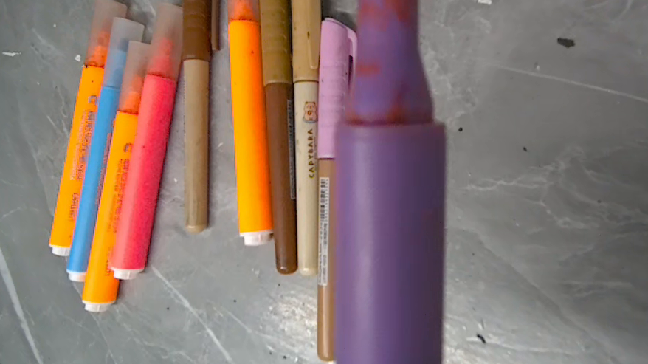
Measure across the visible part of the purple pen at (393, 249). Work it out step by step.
True span ≈ 1.4 cm
Edges: (334, 249), (443, 250)
Apparent span = √((443 − 334)² + (250 − 249)²) = 109 px
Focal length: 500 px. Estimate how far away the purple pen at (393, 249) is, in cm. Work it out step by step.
Distance from the camera = focal length × true span / apparent span = 500 × 1.4 / 109 = 6.4 cm
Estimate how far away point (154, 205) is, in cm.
25.8
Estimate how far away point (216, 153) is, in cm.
24.9
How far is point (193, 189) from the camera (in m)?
0.244
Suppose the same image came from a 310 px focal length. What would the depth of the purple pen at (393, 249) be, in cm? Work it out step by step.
Distance from the camera = focal length × true span / apparent span = 310 × 1.4 / 109 = 4.0 cm
